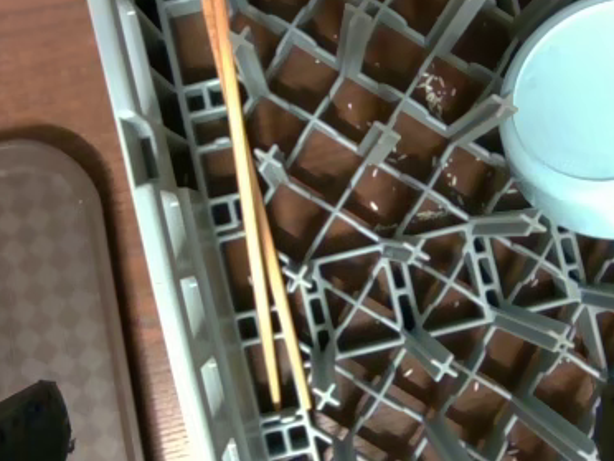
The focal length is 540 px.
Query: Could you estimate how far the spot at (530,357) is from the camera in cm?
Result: 31.8 centimetres
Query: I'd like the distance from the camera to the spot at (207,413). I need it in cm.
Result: 22.8 centimetres
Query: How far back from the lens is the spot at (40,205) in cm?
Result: 32.2 centimetres
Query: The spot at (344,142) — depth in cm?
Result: 30.7 centimetres
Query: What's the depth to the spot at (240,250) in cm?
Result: 31.3 centimetres
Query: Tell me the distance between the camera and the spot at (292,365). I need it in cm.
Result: 30.1 centimetres
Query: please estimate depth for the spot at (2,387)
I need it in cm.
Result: 32.2 centimetres
